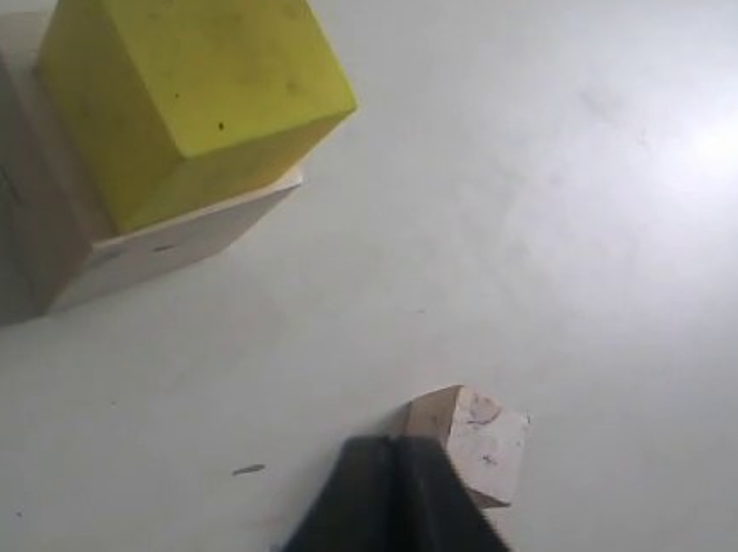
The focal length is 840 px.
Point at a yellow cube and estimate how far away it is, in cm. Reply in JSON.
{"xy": [191, 73], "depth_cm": 22.4}
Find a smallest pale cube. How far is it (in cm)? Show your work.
Location: (482, 434)
Endpoints: (432, 392), (518, 476)
Size in pixels = √((518 - 432)² + (476 - 392)²) = 120 px
Actual size ≈ 5.1 cm
Depth = focal length · actual size / size in pixels = 840 · 5.1 / 120 = 35.7 cm
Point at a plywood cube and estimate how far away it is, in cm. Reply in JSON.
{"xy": [42, 196], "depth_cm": 27.6}
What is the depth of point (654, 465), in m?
0.461
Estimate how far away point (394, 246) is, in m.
0.415
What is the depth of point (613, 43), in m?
0.553
